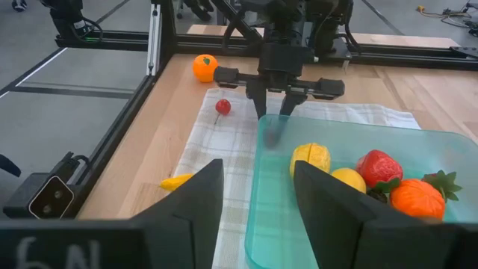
Looking at this photo, what's the depth of the orange fruit? Round it. Spell it out. -> Ten inches.
sideways move needed to align with the orange fruit? Round it. Spell it out. -> Seven inches to the right.
Along the approach vector, what's the offset from the TCP to the red strawberry? Round it. Spell it out. -> Six inches.
The red strawberry — left of the gripper or not? Reply YES or NO. -> NO.
